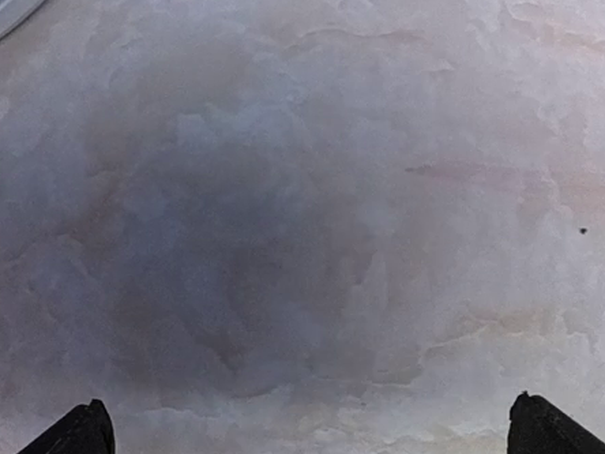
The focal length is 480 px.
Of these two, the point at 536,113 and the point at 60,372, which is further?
the point at 536,113

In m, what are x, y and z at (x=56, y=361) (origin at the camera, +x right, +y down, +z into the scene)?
(-0.100, 0.056, 0.174)

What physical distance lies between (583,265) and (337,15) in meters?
0.157

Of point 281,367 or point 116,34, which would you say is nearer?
point 281,367

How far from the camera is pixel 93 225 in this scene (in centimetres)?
18.4

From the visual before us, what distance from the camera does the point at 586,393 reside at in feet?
0.578

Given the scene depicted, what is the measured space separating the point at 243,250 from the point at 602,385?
16.7 centimetres

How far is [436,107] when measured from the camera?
197 mm

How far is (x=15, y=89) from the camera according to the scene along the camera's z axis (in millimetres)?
194

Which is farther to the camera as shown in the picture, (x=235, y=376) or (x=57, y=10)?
(x=57, y=10)

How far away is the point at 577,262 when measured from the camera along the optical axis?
7.34 inches

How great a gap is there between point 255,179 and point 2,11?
14.2cm

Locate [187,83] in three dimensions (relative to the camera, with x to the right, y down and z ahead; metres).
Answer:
(-0.049, -0.061, 0.196)

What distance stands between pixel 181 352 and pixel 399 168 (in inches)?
4.43

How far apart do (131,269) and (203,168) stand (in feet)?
0.163

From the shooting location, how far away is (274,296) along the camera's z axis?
0.182 metres

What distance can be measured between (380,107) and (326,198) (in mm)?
46

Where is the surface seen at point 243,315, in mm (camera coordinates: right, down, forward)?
(-22, 34, 180)

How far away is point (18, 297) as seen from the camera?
17.8cm

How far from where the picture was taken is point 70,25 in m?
0.200

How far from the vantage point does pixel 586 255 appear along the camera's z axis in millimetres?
187
